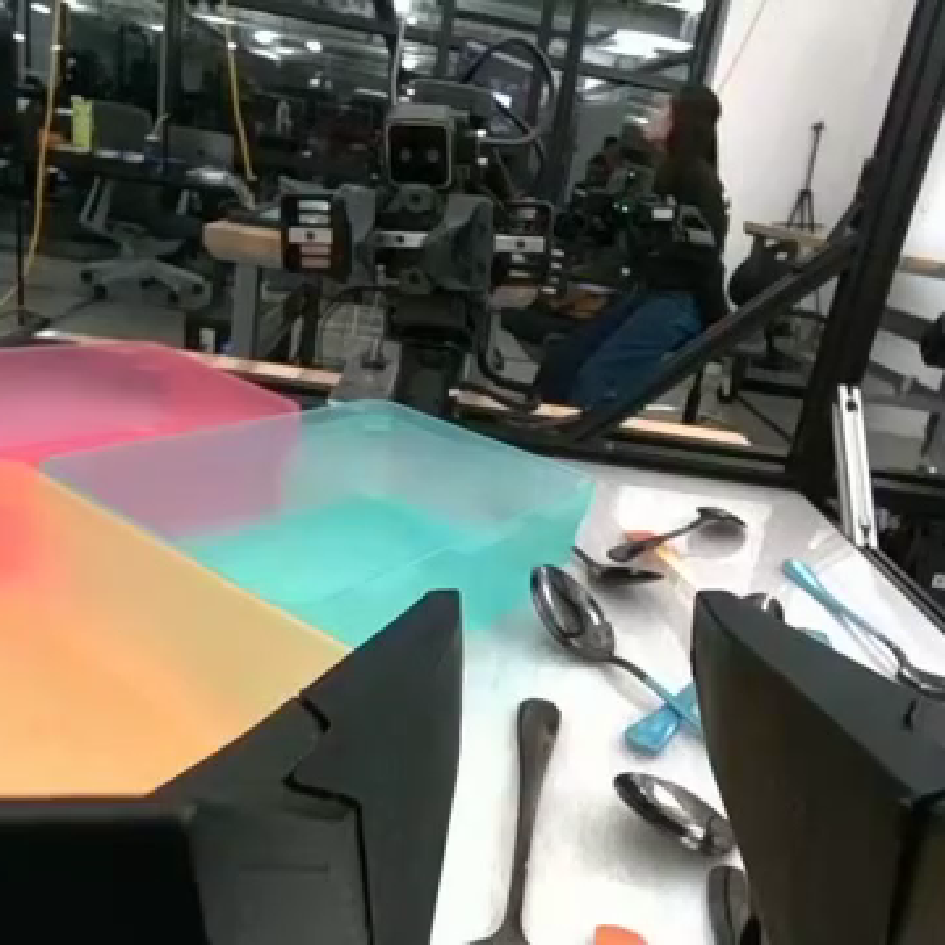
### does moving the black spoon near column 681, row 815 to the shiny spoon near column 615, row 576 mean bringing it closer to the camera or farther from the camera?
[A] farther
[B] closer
[A]

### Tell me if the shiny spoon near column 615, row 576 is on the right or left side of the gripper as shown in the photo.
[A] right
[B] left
[A]

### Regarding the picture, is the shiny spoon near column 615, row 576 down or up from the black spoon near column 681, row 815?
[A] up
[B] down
[A]

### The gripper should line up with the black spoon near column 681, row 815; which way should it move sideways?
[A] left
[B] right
[B]

